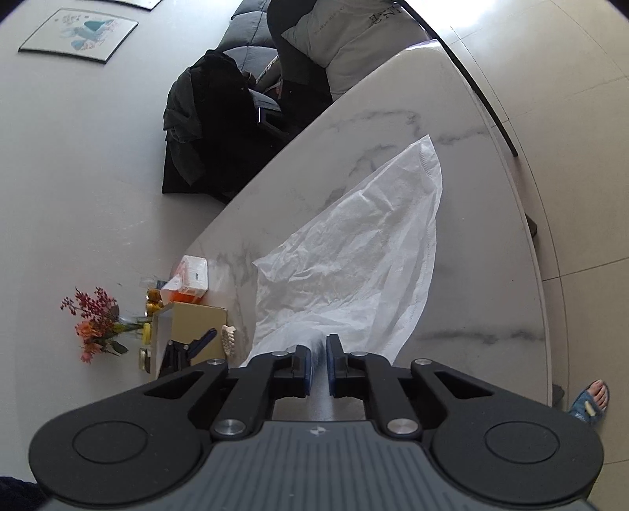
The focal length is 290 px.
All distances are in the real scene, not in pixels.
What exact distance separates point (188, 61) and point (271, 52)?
1.772 feet

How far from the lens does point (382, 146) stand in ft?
1.042

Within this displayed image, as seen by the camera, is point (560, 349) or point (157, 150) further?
point (157, 150)

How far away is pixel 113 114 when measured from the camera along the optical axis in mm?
1036

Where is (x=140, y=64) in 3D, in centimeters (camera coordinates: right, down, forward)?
(-101.8, -120.0, 114.9)

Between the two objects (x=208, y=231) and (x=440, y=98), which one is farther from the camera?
(x=208, y=231)

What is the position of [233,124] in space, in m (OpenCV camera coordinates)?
(-0.326, -0.578, 1.018)

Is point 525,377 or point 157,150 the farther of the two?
point 157,150

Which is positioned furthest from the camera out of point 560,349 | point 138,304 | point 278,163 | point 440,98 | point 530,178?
point 138,304

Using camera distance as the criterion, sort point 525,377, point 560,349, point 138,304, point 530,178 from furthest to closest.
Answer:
point 138,304, point 530,178, point 560,349, point 525,377

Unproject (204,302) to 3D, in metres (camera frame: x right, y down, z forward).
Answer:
(-0.288, 0.078, 0.711)

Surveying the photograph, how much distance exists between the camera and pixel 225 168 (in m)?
1.181

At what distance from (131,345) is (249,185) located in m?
0.816

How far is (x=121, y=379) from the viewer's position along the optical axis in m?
0.895

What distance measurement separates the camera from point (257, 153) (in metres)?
1.125

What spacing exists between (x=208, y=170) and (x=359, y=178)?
1037 mm

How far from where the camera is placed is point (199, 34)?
4.758 ft

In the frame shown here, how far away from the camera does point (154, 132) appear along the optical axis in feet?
3.832

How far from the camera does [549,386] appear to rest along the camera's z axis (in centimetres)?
14.9

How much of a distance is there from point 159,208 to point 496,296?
129.8 cm

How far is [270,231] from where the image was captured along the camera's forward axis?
19.35 inches

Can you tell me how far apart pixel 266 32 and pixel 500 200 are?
6.592 feet

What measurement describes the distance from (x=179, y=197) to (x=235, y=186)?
0.879 ft
